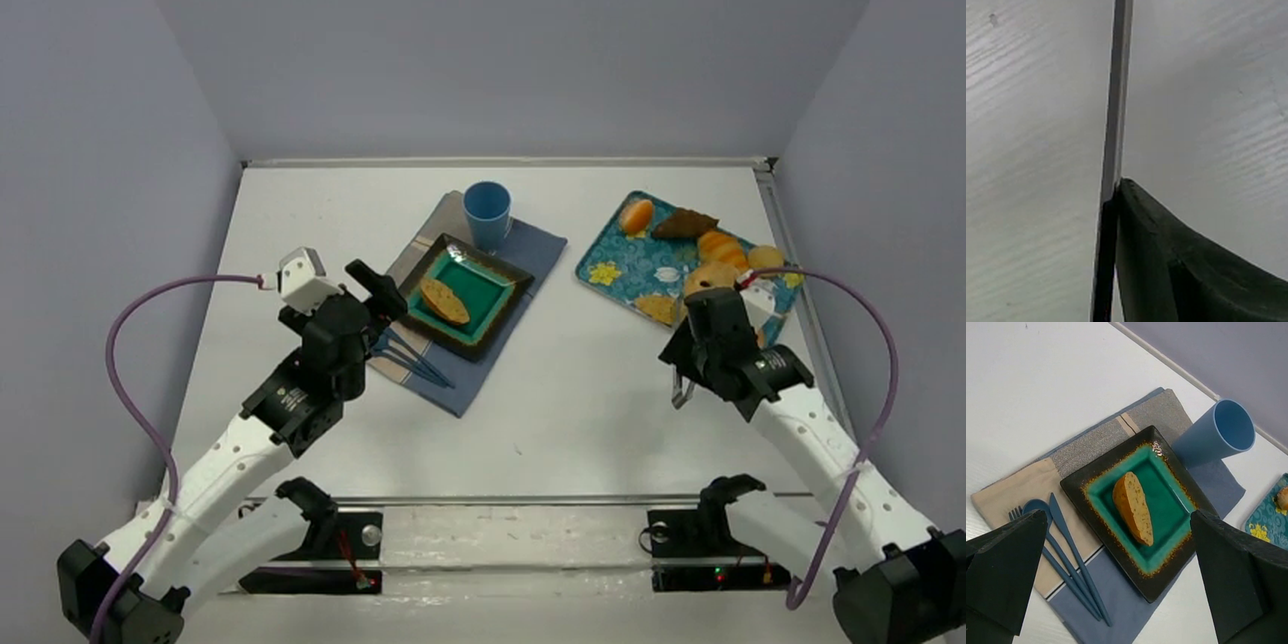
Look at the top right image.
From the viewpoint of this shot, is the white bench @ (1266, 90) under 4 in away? No.
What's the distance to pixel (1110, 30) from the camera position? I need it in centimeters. About 24.5 cm.
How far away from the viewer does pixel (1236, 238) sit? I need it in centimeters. About 26.4 cm.
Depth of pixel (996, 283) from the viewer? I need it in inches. About 10.9 in.
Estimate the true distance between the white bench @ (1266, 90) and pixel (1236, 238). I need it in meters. About 0.067 m.
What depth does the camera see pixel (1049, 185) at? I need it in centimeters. About 26.3 cm.
